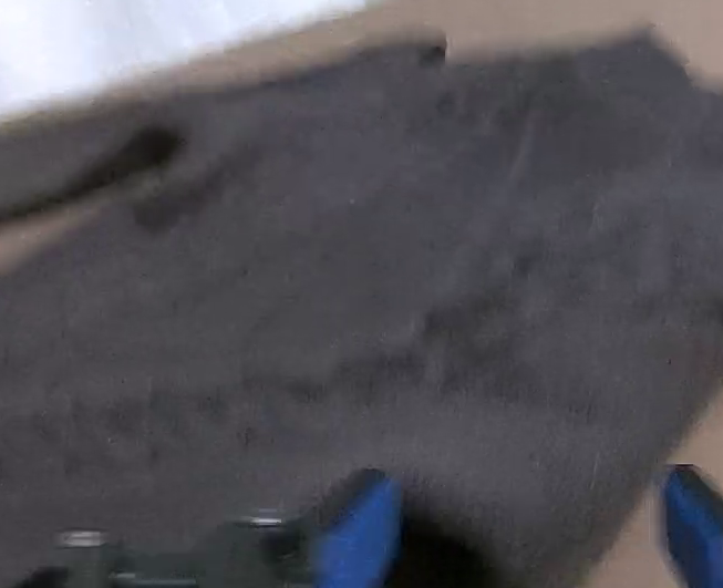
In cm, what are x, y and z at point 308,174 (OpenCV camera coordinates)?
(-2.6, -5.6, 38.4)

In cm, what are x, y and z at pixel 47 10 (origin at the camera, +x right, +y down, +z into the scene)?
(-34.9, -30.0, 80.5)

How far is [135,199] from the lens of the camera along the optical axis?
416 millimetres

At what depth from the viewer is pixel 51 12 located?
80.8 cm

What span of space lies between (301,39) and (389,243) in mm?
364

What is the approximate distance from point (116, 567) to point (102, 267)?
1.018ft

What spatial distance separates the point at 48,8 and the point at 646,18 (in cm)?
62.9

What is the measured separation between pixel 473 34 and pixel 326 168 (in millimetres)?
198

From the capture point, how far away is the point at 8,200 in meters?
0.501

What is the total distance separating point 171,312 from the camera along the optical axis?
32.8cm

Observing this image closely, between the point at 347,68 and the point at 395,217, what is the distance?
168mm

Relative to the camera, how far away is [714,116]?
29.4 cm

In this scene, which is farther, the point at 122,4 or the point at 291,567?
the point at 122,4

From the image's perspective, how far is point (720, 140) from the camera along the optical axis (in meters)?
0.281

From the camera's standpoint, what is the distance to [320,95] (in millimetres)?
439

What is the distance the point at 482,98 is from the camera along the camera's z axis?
37.0 cm

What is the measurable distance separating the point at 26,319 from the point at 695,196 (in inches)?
11.61

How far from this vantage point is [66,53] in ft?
2.711

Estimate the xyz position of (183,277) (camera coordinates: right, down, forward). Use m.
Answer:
(-0.077, -0.007, 0.350)
